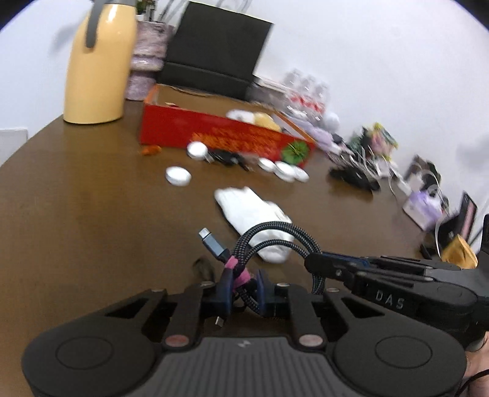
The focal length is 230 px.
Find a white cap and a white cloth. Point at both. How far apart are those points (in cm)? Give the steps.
White cap: pixel (177, 175), depth: about 27.3 cm
White cloth: pixel (243, 208), depth: about 25.8 cm
Offset across the image: about 9.4 cm
Depth offset = 27.3 - 25.8 = 1.5 cm
Distance = sqrt(offset across the image^2 + depth offset^2) = sqrt(9.4^2 + 1.5^2) = 9.5 cm
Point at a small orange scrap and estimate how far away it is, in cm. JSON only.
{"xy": [152, 149], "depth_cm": 31.0}
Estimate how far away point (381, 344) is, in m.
0.051
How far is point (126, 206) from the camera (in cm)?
21.7
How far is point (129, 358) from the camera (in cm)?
4.7
